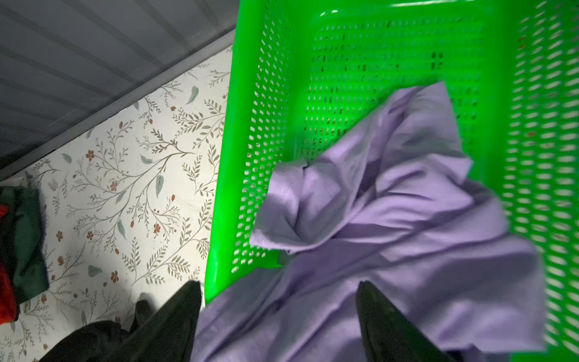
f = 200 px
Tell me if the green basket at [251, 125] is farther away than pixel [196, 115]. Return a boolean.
false

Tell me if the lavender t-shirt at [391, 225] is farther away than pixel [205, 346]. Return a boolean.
true

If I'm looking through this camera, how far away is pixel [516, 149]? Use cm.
16.8 centimeters

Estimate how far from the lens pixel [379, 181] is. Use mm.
182 millimeters

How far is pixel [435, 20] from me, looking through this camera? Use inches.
8.4 inches

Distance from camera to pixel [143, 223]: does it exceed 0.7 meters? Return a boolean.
false

